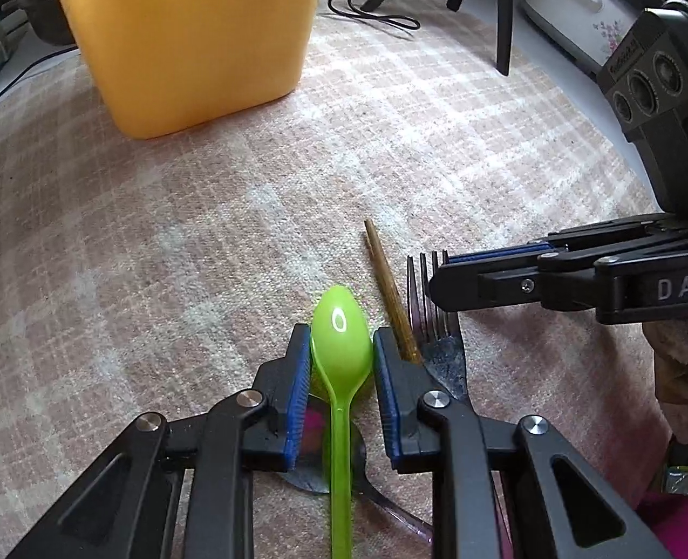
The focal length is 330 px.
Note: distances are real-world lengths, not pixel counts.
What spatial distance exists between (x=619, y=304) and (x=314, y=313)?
103mm

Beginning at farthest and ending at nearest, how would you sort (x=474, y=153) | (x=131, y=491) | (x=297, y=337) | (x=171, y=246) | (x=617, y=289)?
(x=474, y=153), (x=171, y=246), (x=297, y=337), (x=617, y=289), (x=131, y=491)

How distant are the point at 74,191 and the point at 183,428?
0.142m

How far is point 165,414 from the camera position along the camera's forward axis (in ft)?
0.353

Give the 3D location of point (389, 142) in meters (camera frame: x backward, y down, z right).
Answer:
(-0.174, -0.076, 0.026)

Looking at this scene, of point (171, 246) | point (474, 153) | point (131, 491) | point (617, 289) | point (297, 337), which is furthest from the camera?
point (474, 153)

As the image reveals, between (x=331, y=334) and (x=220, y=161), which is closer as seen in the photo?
(x=331, y=334)

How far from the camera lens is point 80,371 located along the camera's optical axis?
0.338 ft

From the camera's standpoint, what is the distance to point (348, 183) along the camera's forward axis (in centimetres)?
15.9

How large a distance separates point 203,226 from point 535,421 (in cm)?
14.2

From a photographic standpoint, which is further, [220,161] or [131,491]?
[220,161]

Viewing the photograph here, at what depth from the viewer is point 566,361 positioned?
0.485ft

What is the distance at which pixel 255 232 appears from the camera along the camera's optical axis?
0.461 feet

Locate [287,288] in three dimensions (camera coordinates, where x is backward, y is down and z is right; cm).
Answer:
(-13.5, 0.4, -2.3)

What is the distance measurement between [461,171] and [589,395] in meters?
0.153

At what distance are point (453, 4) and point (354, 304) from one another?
15.11 inches

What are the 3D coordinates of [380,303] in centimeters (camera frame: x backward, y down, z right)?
(-14.0, 1.0, 1.5)

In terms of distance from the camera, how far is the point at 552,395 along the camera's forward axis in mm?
139

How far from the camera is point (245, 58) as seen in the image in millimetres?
128

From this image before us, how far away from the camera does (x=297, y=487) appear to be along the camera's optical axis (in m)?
0.108

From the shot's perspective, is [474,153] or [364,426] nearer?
[364,426]

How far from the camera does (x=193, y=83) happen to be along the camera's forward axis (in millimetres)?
126

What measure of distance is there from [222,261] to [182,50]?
9.5cm
